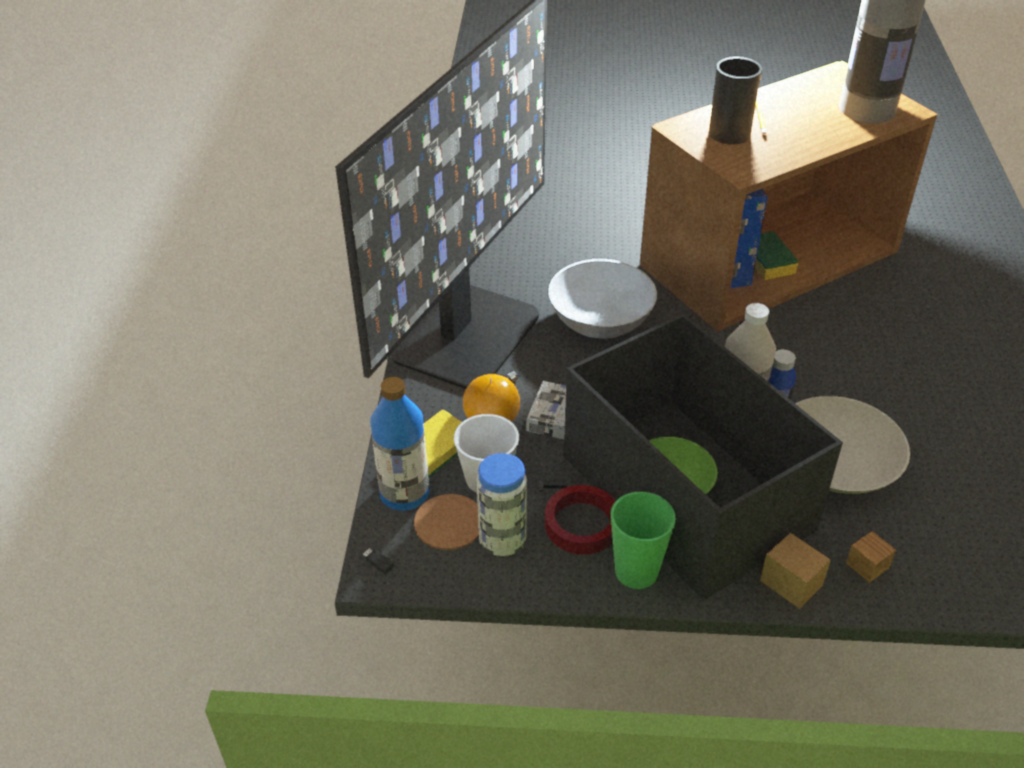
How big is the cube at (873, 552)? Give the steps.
True size ≈ 5.2 cm
Edges: (857, 572), (883, 541)
Size in pixels = √((883 − 857)² + (572 − 541)²) = 40 px
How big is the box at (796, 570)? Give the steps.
True size ≈ 7.5 cm
Edges: (770, 552), (819, 587)
Size in pixels = √((819 − 770)² + (587 − 552)²) = 60 px
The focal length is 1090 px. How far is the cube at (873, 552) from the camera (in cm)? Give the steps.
Distance = focal length × true size ÷ size in pixels = 1090 × 5.2 ÷ 40 = 141.7 cm
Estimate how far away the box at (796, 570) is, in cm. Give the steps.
Distance = focal length × true size ÷ size in pixels = 1090 × 7.5 ÷ 60 = 136.2 cm
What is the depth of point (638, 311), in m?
1.761
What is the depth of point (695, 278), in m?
1.749
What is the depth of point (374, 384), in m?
2.666
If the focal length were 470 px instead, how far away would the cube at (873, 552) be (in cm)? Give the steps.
Distance = focal length × true size ÷ size in pixels = 470 × 5.2 ÷ 40 = 61.1 cm
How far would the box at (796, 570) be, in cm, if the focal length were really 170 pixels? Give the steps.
Distance = focal length × true size ÷ size in pixels = 170 × 7.5 ÷ 60 = 21.2 cm
